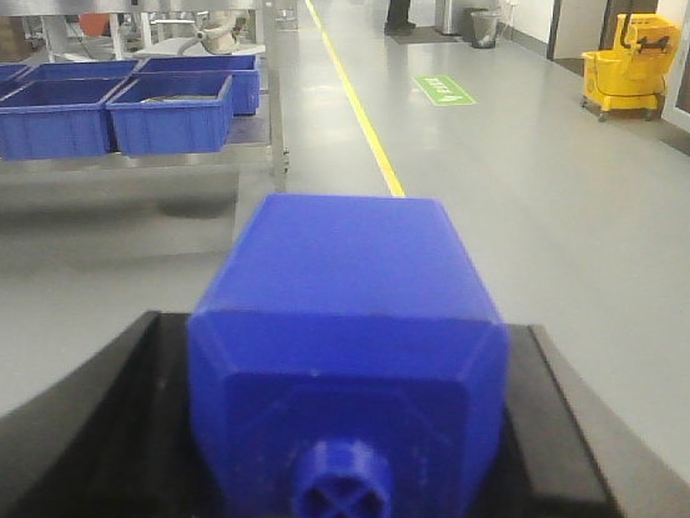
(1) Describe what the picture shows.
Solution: A blue block with a round knob on its near face is held up close to the camera, with a grey floor, blue bins on a metal rack and a yellow wheeled bucket in the background.
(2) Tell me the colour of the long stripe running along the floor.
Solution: The stripe on the floor is yellow.
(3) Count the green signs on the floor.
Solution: There is one green sign on the floor.
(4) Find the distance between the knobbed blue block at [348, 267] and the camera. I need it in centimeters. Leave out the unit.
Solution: 9.3
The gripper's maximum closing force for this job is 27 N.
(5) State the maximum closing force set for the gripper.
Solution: The maximum closing force is 27 N.
